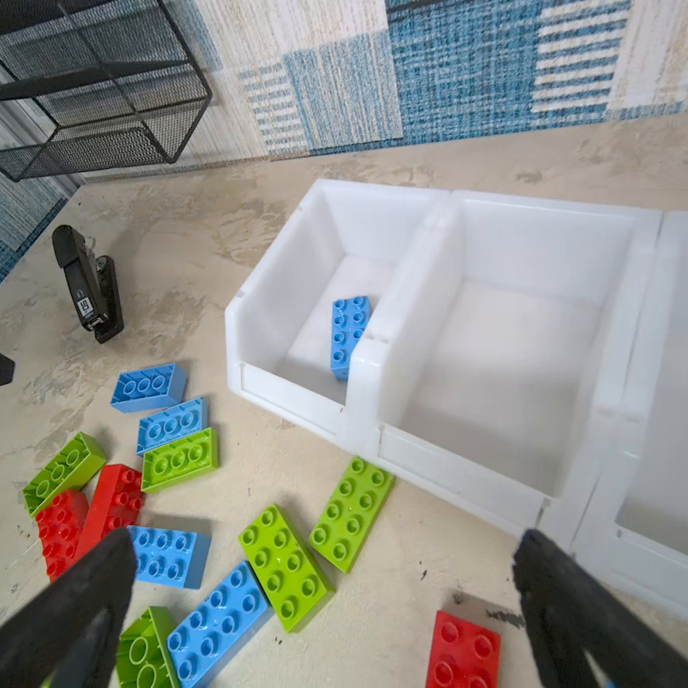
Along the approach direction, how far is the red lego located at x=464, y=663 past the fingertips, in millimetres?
Approximately 41 millimetres.
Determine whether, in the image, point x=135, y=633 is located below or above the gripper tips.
Below.
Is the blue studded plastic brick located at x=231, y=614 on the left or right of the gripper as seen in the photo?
Left.
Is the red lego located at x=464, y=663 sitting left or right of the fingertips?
Right.
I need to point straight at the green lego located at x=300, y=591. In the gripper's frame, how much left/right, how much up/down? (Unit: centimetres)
1.4 centimetres left; 13.9 centimetres down.
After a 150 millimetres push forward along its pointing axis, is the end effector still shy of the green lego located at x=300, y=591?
No.
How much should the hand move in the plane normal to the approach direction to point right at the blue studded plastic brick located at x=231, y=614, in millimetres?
56 millimetres left; 159 millimetres down.
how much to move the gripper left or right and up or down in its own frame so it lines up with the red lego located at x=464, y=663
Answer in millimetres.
70 millimetres right; 133 millimetres down.
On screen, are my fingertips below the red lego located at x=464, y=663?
No.
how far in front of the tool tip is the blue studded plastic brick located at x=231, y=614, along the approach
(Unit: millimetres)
Approximately 79 millimetres.
